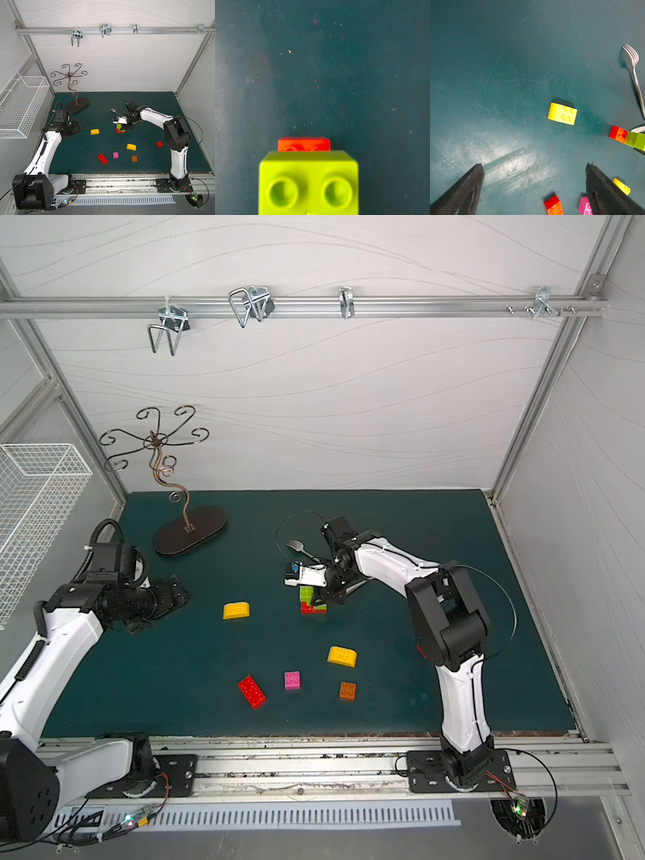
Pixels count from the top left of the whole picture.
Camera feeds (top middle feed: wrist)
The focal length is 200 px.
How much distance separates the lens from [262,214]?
0.206 feet

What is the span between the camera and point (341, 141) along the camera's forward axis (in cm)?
14.8

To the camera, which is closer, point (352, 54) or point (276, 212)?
point (276, 212)

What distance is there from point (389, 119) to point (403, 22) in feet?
0.23

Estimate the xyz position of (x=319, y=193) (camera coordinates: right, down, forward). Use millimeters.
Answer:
(-1, 25, 65)

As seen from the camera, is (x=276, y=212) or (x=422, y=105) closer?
(x=276, y=212)

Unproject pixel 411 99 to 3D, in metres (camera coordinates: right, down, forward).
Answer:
(0.065, -0.006, 0.159)

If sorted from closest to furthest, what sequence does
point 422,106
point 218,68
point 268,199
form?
point 268,199 → point 218,68 → point 422,106

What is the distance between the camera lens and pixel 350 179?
68mm

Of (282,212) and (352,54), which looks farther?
(352,54)

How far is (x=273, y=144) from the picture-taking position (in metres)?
0.14

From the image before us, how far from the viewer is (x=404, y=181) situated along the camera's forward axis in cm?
15.4

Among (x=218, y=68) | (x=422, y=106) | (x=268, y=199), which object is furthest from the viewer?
(x=422, y=106)

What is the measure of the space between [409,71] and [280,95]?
97 millimetres

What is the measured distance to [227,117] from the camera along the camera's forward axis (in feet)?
0.44

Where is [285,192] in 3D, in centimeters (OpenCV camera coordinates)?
(-1.2, 2.5, 6.4)

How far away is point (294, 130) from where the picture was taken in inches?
5.62

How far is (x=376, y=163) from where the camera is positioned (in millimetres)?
151

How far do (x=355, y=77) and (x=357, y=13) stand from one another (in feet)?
0.15

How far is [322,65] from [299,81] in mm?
21

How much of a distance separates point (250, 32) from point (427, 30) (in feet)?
0.44

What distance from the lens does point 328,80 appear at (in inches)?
5.88

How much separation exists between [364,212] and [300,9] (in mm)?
143
